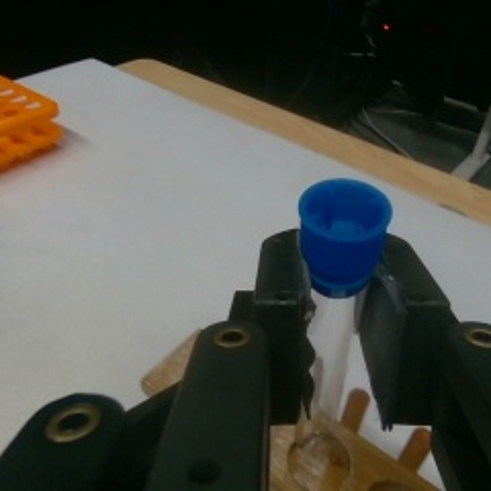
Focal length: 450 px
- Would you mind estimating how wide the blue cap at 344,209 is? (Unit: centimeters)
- ~1.3 centimeters.
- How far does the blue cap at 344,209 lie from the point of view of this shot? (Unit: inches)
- ~2.8 inches.
